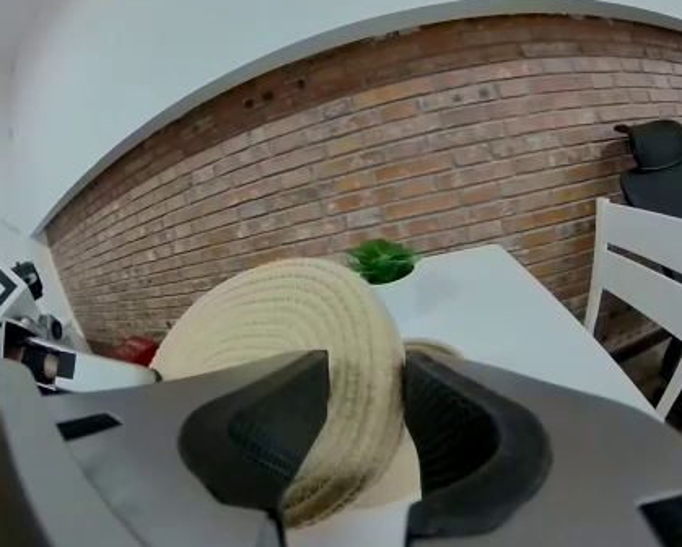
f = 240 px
- range to the spot at pixel (528,256): 67.3 centimeters.
- the spot at pixel (370,231) camera distance: 76.4 centimeters.
- the spot at pixel (428,407) distance from viewpoint: 9.3 centimeters.
- closer one (the spot at pixel (212,251), the lid located at (272,328)): The lid located at (272,328).
- viewer distance to the spot at pixel (264,258): 89.3 centimeters.
- d(the spot at pixel (264,258), the lid located at (272,328)): 78.8 centimeters.
